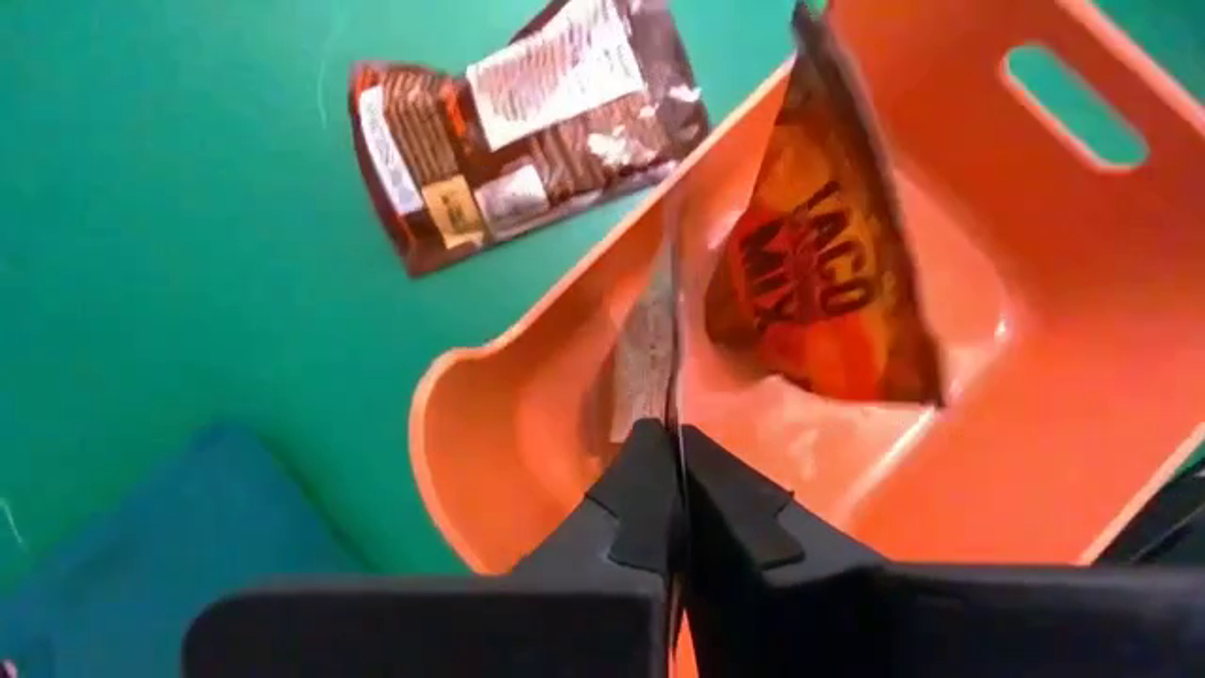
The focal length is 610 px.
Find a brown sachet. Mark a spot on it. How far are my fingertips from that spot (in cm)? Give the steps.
Where the fingertips would meet: pixel (670, 446), depth ≈ 10.9 cm
Brown sachet: pixel (496, 147), depth ≈ 21.2 cm
Ahead = object depth - fingertip depth = 21.2 - 10.9 = 10.3 cm
Right of the fingertips ≈ -5.1 cm
Down from the fingertips ≈ -8.6 cm
Total distance = √(ahead² + right² + down²) = √(10.3² + (-5.1)² + (-8.6)²) = 14.4 cm
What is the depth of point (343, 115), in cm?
23.5
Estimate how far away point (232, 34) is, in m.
0.239
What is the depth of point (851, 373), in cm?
15.4
